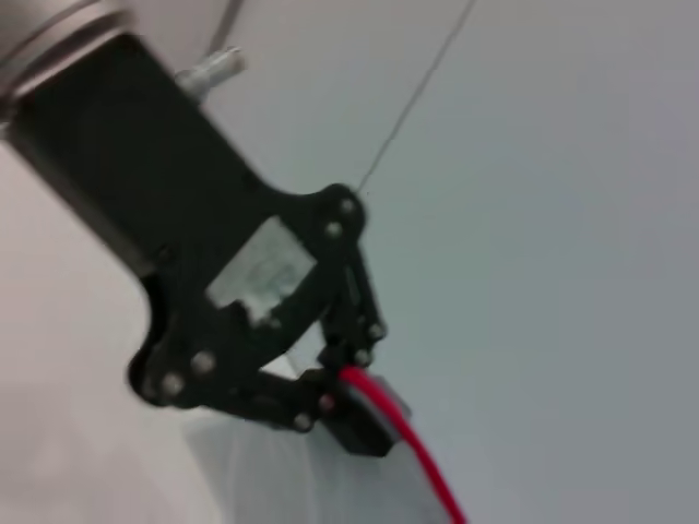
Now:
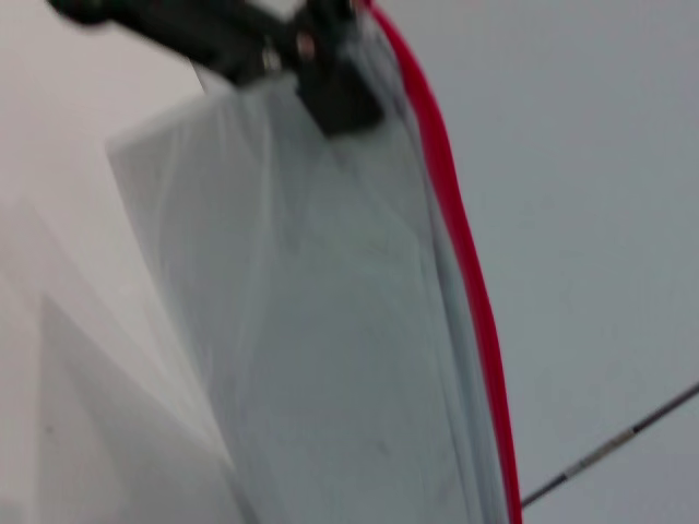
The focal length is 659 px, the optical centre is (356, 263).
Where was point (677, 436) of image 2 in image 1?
out of view
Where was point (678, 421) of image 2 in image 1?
out of view
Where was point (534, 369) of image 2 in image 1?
out of view
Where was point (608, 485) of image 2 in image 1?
out of view
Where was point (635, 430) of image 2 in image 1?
out of view
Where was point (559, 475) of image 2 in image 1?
out of view
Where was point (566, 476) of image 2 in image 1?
out of view
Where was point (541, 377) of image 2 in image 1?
out of view
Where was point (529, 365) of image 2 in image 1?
out of view
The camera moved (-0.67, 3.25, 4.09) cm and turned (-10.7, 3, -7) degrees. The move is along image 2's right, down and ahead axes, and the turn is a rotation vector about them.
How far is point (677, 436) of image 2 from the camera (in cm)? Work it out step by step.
In image 1: out of view, so can't triangulate
Depth by eye: about 34.6 cm
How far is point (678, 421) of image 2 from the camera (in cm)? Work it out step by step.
In image 1: out of view, so can't triangulate
Depth by eye: about 34.4 cm
